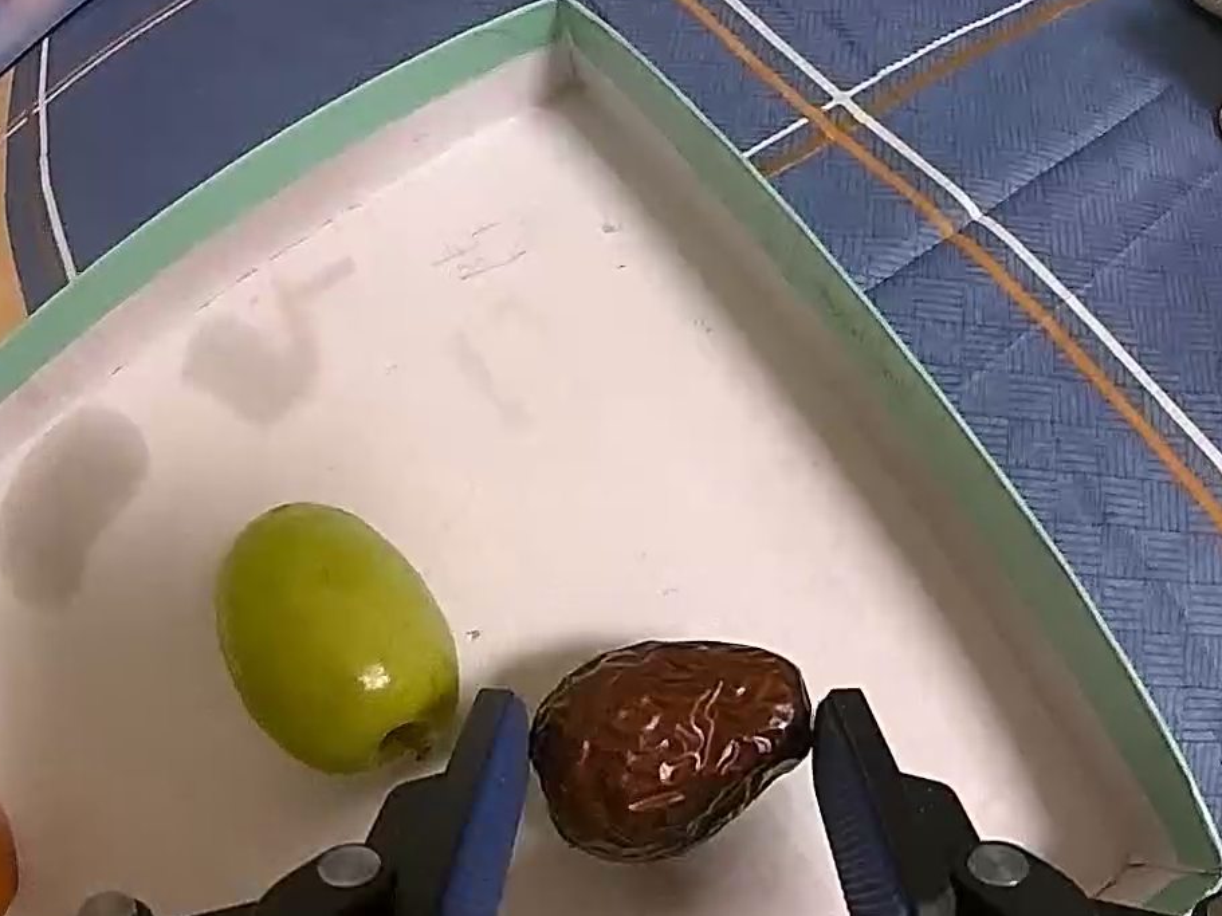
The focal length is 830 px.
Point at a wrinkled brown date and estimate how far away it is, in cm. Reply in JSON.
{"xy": [667, 747], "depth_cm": 11.1}
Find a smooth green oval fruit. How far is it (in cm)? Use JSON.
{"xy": [336, 633], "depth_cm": 11.8}
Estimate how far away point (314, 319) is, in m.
0.177
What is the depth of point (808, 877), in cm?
13.1
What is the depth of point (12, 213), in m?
0.203
